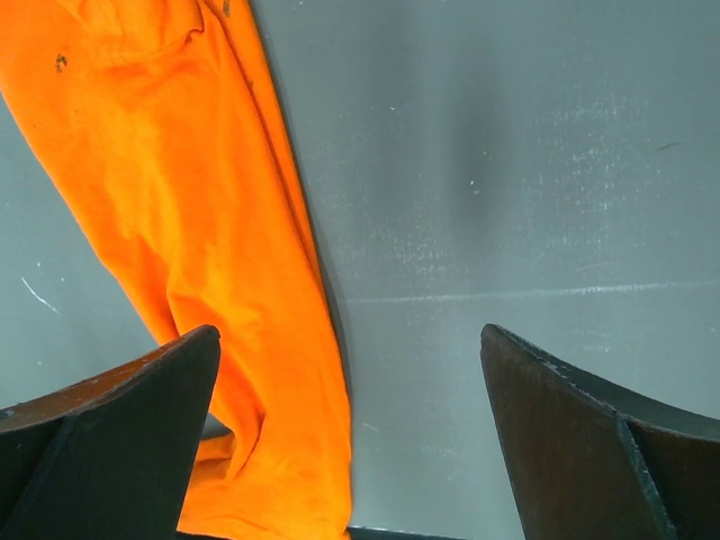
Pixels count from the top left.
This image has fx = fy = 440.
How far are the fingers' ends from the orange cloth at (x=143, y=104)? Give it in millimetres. 177
